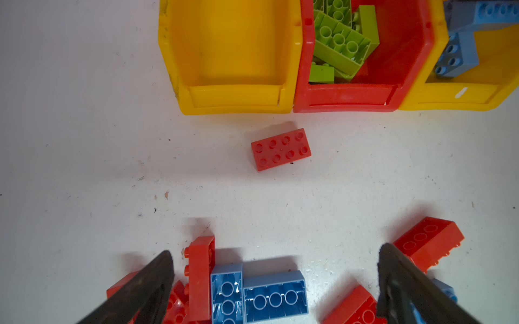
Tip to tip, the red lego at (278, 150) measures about 64 mm.
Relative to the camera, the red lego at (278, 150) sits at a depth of 207 mm.
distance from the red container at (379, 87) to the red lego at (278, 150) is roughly 122 mm
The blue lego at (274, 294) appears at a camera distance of 195 mm.
